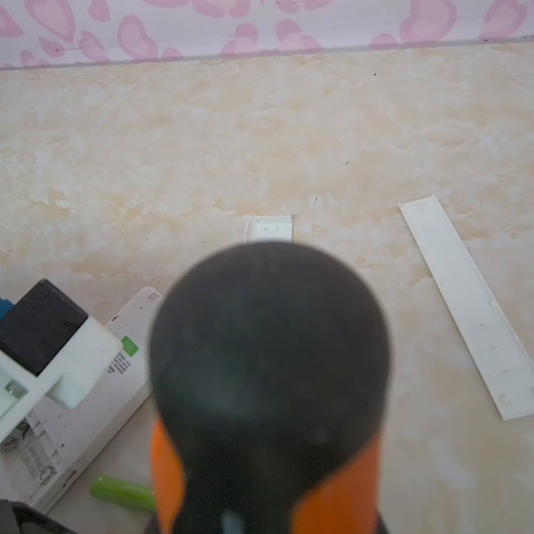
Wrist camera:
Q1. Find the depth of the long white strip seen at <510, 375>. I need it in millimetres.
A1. 217 mm

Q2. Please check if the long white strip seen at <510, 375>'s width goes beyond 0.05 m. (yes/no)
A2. no

